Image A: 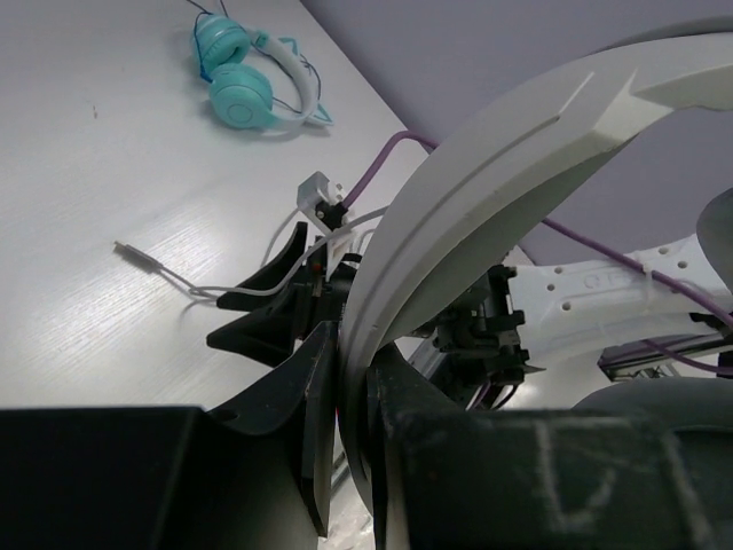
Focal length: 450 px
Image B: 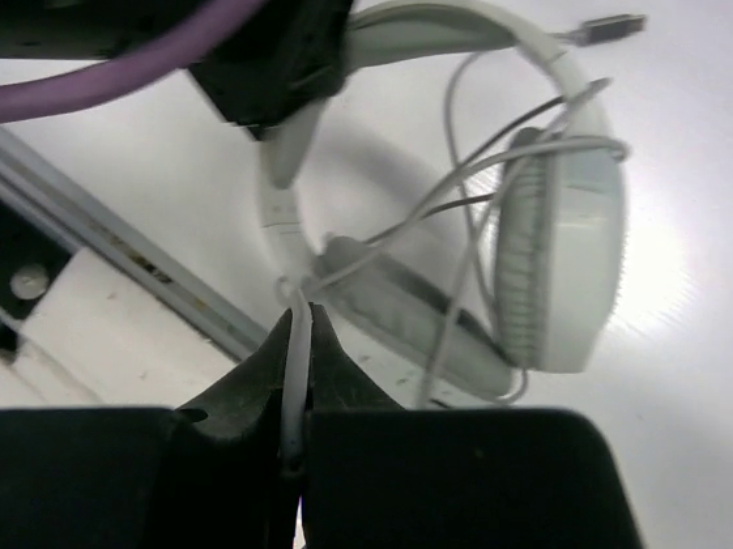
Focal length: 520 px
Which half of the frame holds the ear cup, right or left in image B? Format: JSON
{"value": "right"}
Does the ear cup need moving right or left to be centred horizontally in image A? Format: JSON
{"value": "right"}
